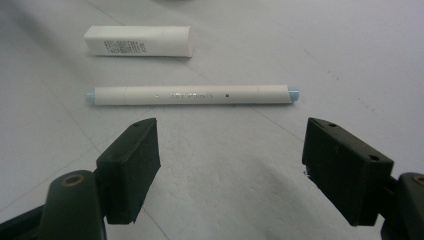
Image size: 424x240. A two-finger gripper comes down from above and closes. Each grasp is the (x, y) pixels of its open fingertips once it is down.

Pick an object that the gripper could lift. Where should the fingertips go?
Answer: [[191, 118], [193, 84]]

